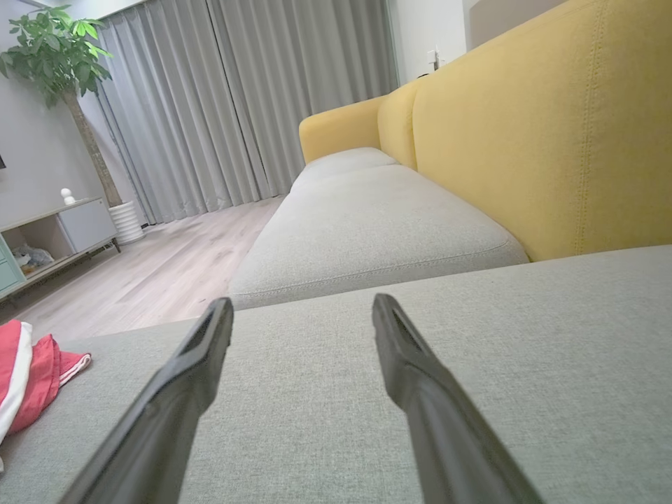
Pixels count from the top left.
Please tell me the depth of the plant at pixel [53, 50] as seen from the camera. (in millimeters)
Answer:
It's 2603 mm away.
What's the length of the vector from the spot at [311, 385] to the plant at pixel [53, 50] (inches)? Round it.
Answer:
Best guess: 145 in.
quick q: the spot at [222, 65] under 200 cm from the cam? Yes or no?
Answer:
No
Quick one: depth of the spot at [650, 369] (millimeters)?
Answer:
Approximately 241 mm.
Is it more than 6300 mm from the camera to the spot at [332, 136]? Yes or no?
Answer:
No
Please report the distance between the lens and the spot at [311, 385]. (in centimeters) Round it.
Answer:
I'd say 28 cm.
